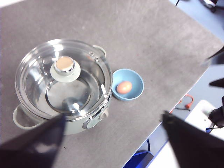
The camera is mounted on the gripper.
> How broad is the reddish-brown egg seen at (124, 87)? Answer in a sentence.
The estimated width of the reddish-brown egg seen at (124, 87) is 0.053 metres.
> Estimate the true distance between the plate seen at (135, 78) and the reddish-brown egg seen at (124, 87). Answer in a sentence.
Measured in 3D, the distance from the plate seen at (135, 78) to the reddish-brown egg seen at (124, 87) is 0.055 metres.
